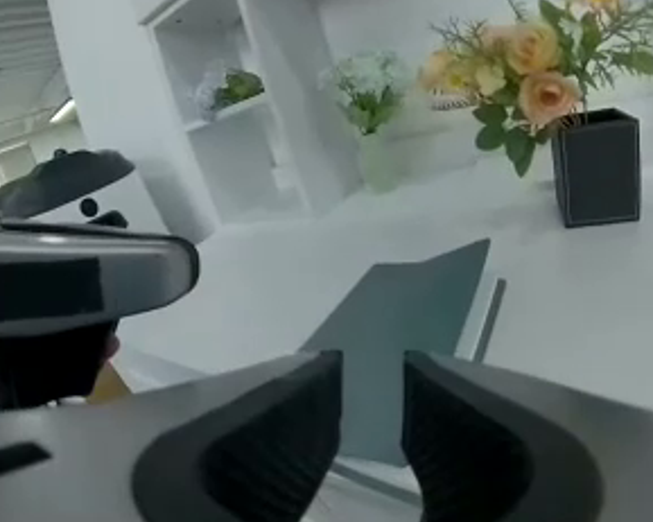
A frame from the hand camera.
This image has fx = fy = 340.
- pixel of the notebook: [407, 299]
- range to pixel [172, 39] (inches): 25.2
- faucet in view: no
